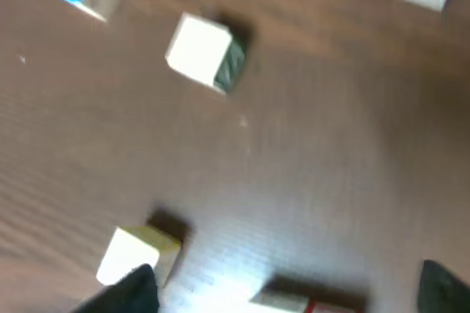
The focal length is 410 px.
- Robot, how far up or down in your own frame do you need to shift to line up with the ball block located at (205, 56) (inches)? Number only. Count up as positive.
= 1.0
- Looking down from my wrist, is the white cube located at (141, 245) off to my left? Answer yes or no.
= Yes
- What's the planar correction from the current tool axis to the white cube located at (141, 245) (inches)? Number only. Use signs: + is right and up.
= -3.1, -2.8
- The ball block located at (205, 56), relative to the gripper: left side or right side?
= left
